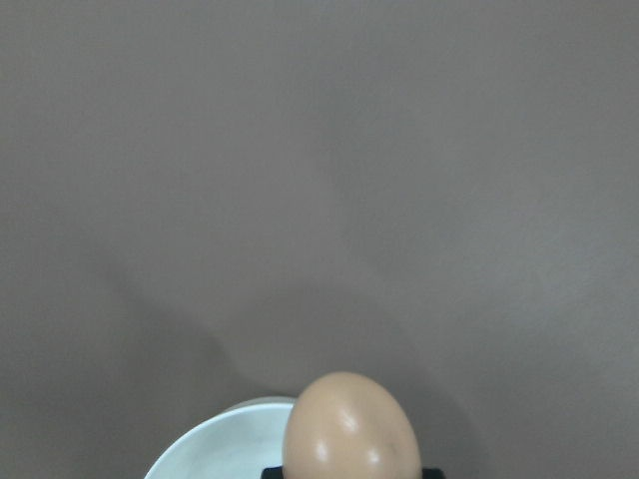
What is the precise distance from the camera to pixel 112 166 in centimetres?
22.2

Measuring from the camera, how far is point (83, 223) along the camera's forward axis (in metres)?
0.221

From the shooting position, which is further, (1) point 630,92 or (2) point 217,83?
(1) point 630,92

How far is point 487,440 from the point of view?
0.239 meters

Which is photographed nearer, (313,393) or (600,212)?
(313,393)

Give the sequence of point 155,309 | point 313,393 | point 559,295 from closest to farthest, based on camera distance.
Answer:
point 313,393 < point 155,309 < point 559,295

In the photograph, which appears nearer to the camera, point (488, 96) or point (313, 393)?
point (313, 393)

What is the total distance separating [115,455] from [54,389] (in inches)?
1.67

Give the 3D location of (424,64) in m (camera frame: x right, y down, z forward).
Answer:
(0.054, -0.091, 0.238)

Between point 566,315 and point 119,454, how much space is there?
0.235 metres

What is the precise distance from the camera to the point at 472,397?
9.39 inches

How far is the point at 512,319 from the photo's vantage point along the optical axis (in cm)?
24.1

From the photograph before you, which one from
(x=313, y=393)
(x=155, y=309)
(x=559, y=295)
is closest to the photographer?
(x=313, y=393)

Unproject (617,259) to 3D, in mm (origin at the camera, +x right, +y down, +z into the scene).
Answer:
(159, 9, 247)

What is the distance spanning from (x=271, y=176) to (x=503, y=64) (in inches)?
5.30

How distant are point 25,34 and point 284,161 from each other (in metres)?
0.136

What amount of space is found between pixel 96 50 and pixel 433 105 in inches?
6.60

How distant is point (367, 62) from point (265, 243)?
0.346 feet

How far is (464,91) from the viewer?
24.0 cm

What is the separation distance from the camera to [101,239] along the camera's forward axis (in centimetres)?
22.1

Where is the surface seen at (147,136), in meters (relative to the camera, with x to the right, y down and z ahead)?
(-0.083, -0.051, 0.224)

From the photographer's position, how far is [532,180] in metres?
0.243

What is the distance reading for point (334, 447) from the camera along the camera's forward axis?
141 mm
